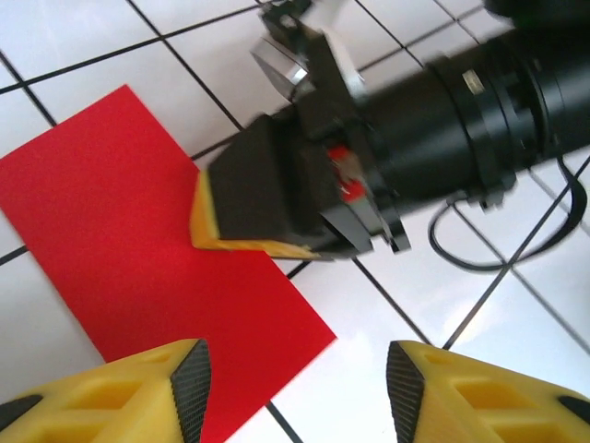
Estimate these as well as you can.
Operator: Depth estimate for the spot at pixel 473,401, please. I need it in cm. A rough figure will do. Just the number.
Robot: 7
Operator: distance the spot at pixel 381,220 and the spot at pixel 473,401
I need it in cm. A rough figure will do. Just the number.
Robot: 8
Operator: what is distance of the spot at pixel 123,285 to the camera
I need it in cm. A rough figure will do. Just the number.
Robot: 18
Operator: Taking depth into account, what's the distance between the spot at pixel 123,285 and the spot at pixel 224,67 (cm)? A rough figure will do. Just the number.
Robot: 18
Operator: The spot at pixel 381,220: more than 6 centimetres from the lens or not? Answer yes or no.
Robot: yes
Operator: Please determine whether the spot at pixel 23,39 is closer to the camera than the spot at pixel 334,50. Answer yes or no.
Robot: no
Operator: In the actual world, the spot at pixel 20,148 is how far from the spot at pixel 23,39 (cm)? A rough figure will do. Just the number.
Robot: 9
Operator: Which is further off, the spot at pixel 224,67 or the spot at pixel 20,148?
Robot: spot at pixel 224,67
